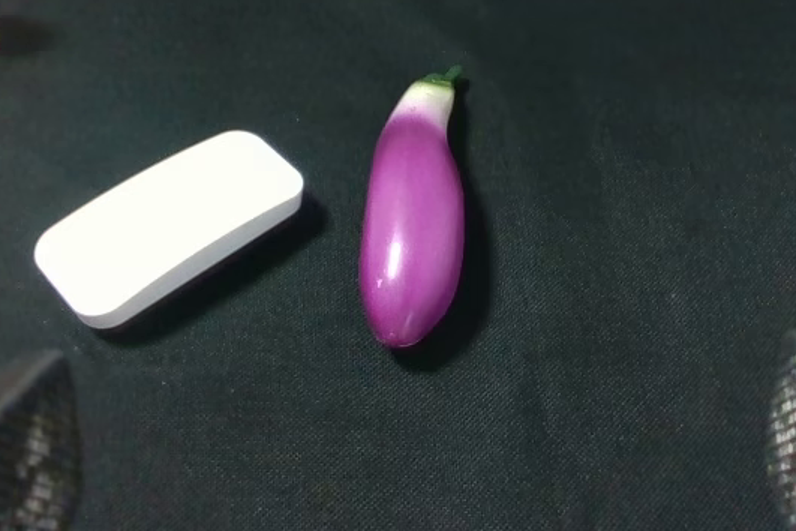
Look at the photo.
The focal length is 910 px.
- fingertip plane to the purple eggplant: 28.3cm
